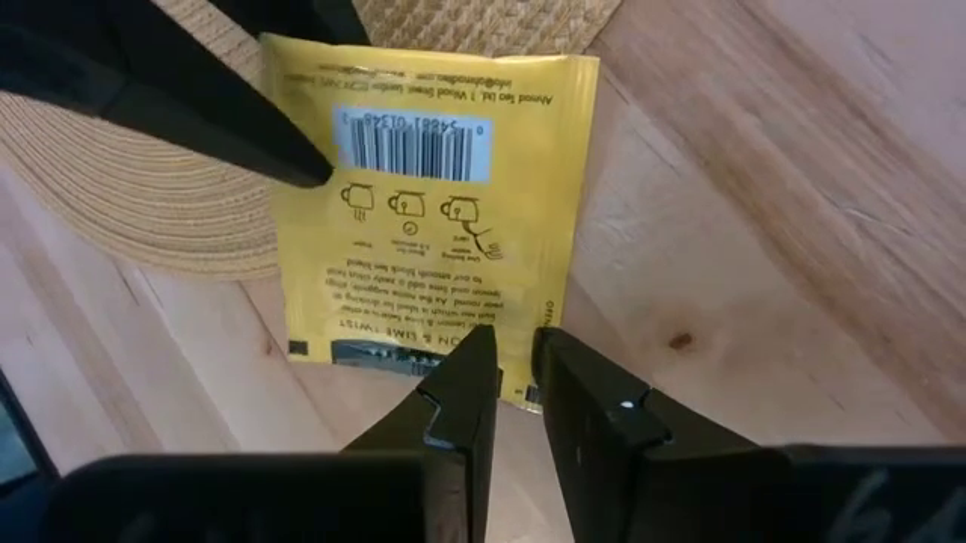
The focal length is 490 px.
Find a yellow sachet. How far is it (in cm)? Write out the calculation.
Location: (424, 243)
Edges: (408, 372), (430, 53)
Span in pixels = √((430 - 408)² + (372 - 53)²) = 320 px
True span ≈ 6.6 cm
Depth = focal length · true span / span in pixels = 490 · 6.6 / 320 = 10.1 cm
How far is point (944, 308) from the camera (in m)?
0.076
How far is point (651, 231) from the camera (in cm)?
9.4
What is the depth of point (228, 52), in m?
0.132
